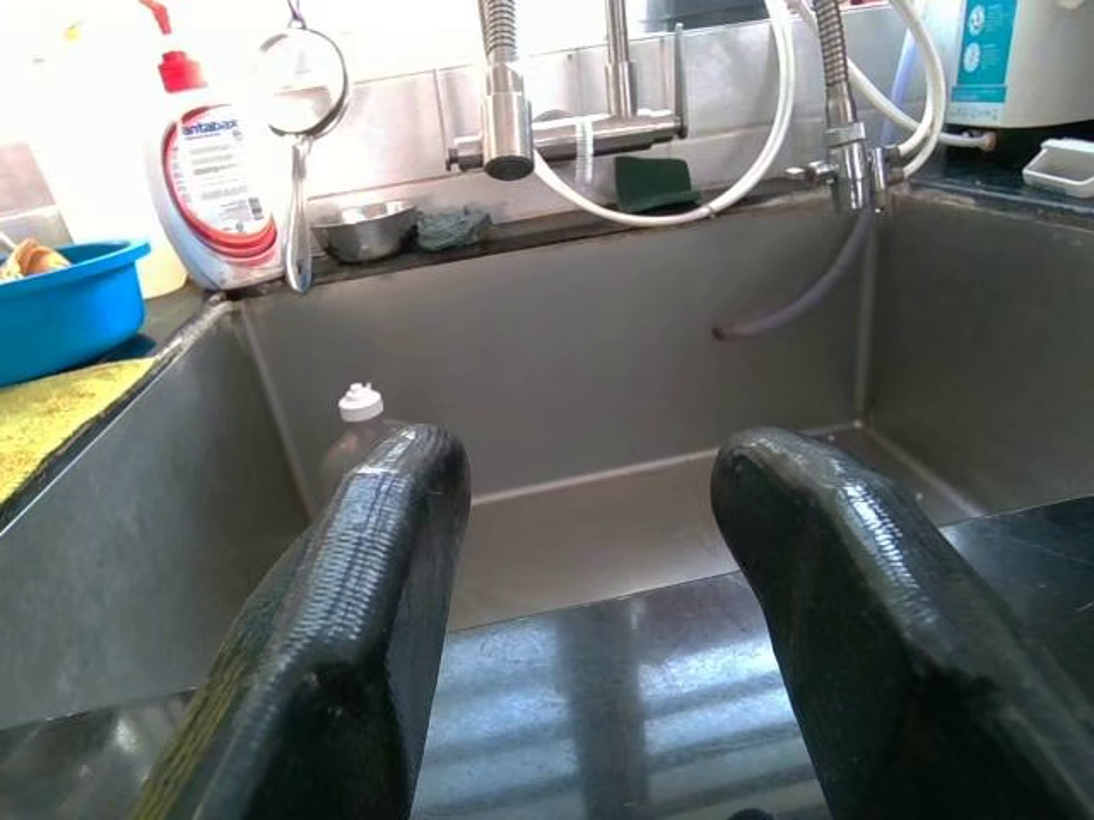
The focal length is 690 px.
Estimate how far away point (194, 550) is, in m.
0.368
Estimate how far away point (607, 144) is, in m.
0.521
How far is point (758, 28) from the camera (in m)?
0.550
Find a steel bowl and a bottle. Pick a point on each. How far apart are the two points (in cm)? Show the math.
Steel bowl: pixel (366, 231), depth ~ 50.5 cm
Bottle: pixel (202, 161), depth ~ 46.9 cm
Gap across the image ~ 10.9 cm
Depth gap = 50.5 - 46.9 = 3.6 cm
Total distance = sqrt(gap across the image**2 + depth gap**2) = sqrt(10.9**2 + 3.6**2) = 11.5 cm
